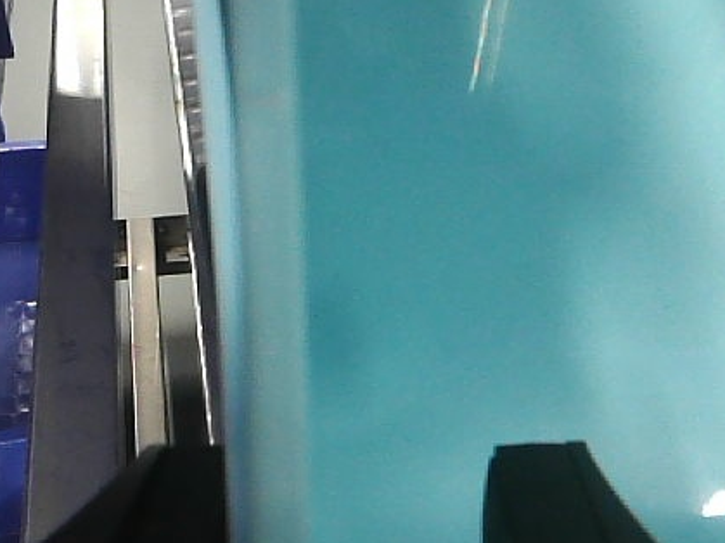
what is distance of the spot at (622,19) to the camera
[inches] Number only.
=> 8.6
The spot at (296,455) vs the spot at (632,357): is the first one nearer the camera?
=> yes
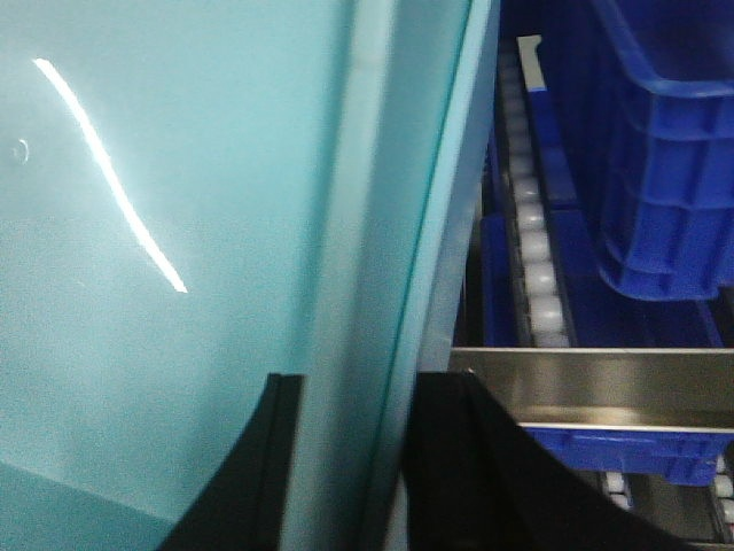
what is distance of the spot at (539,163) to the camera
[inches] Number only.
=> 22.1
The spot at (225,533) vs the spot at (435,265): is the first one nearer the camera?
=> yes
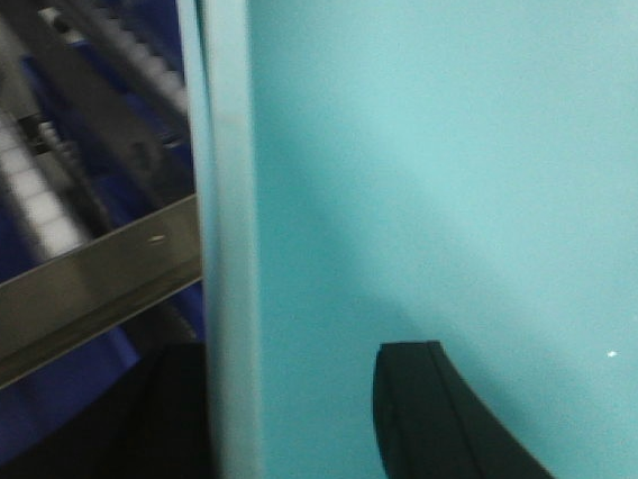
what is distance of the spot at (200,89) to the camera
[inches] Number only.
=> 3.5
The spot at (51,48) vs the spot at (298,267): is the first one nearer the camera?
=> no
